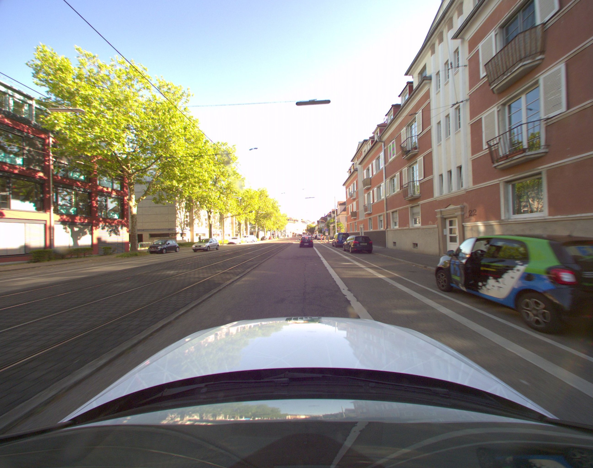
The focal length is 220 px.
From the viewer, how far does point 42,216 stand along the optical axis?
57.1 ft

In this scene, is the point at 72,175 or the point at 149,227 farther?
the point at 149,227

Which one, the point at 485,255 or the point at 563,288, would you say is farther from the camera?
the point at 485,255

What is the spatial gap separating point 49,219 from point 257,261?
1881 cm

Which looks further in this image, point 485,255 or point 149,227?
point 149,227

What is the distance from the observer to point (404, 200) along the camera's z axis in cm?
1786

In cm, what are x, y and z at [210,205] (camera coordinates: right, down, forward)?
(-1445, -434, 3548)

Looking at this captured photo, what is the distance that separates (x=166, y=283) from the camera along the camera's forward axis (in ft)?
22.5

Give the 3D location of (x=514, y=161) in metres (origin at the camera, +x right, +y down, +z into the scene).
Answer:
(7.83, -2.58, 8.11)

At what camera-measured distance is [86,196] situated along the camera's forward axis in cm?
2096

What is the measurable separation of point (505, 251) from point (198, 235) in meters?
45.3

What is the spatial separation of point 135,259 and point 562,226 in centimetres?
2472

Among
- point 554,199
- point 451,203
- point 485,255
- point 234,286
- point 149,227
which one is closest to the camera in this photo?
point 485,255

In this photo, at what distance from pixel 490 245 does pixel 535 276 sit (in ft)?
3.50

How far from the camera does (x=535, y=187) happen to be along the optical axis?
8422mm

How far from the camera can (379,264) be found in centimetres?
1151

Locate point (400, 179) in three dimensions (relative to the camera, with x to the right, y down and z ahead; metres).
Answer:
(8.34, -4.36, 18.54)

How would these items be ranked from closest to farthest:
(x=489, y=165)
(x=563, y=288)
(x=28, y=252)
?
(x=563, y=288) → (x=489, y=165) → (x=28, y=252)

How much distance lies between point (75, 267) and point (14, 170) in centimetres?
972

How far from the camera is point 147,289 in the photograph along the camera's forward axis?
604cm

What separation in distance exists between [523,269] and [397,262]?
8679mm

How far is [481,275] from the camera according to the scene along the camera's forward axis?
15.0ft

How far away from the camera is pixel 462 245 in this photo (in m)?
5.30
